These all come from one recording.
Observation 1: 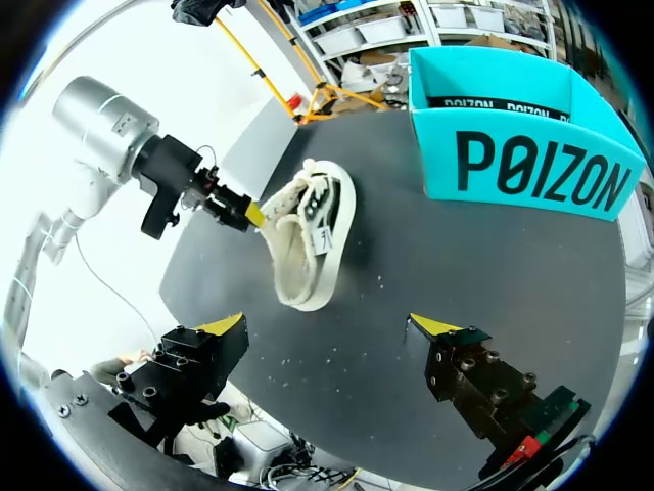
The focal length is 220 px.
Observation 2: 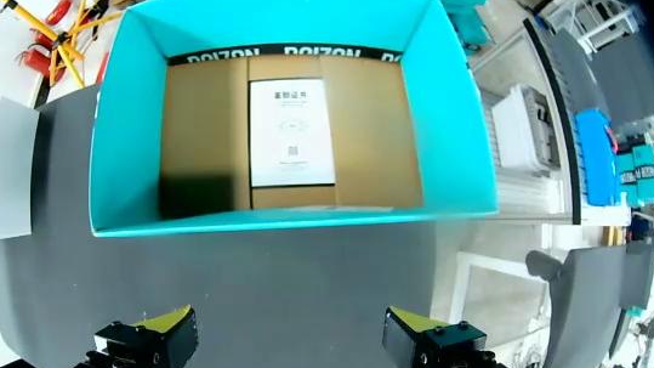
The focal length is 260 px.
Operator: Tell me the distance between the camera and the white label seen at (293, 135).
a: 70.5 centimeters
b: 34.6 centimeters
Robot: b: 34.6 centimeters
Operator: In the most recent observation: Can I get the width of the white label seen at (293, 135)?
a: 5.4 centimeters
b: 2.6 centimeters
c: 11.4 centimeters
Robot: c: 11.4 centimeters
